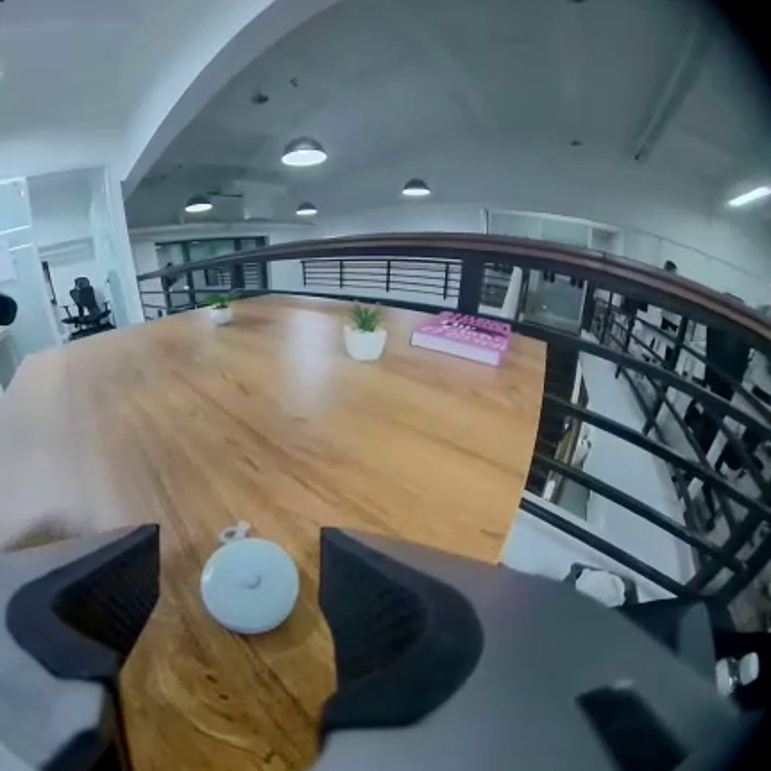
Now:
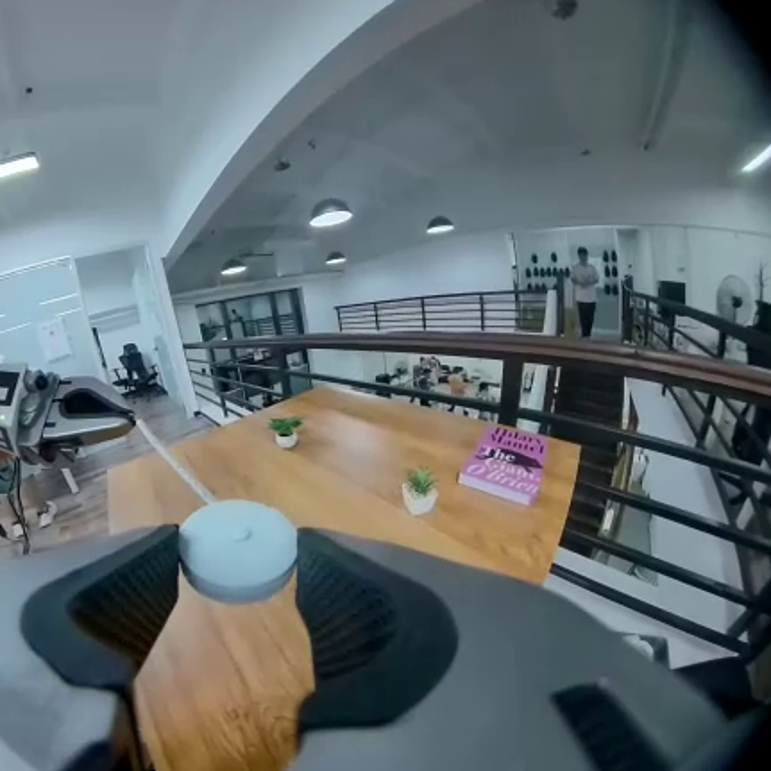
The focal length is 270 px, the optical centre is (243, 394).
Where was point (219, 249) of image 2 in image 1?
[185, 185]
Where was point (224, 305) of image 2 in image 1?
[186, 245]
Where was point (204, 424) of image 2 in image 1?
hidden
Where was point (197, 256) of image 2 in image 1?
[161, 190]
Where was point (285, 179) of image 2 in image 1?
[262, 116]
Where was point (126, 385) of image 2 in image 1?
[76, 323]
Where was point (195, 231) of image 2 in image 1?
[158, 153]
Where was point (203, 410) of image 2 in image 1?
hidden
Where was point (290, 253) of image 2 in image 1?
[260, 197]
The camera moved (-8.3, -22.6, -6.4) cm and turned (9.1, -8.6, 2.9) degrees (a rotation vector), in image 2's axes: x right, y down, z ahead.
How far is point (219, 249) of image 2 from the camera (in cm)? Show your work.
Same point in image 1: (185, 185)
Lens distortion: too large to triangulate
Estimated depth: about 524.0 cm
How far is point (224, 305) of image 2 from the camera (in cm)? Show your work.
Same point in image 1: (186, 245)
Lens distortion: too large to triangulate
Estimated depth: about 621.2 cm
